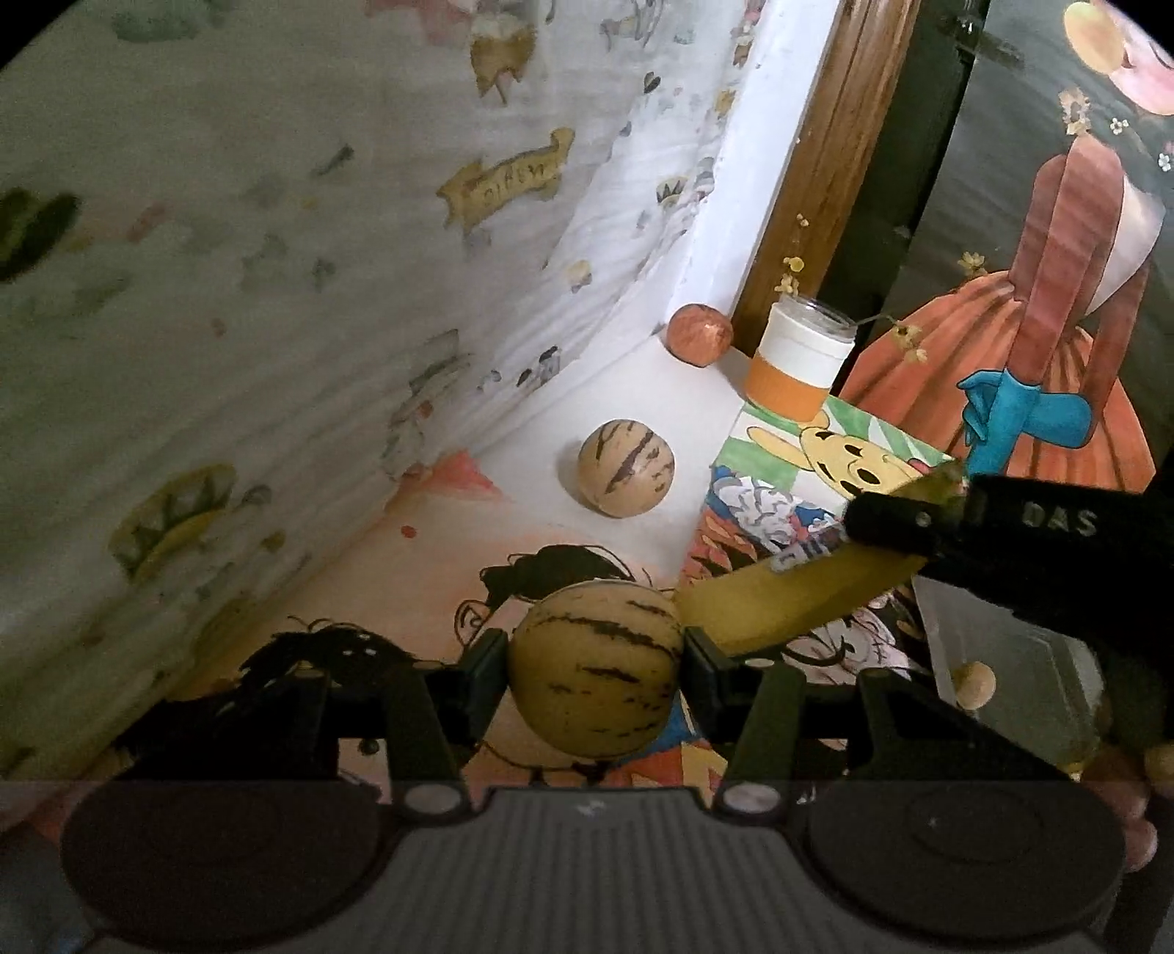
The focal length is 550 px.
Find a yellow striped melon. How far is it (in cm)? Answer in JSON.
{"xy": [596, 650], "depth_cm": 12.7}
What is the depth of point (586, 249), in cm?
26.2
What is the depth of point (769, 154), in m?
0.454
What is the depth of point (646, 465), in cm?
27.3
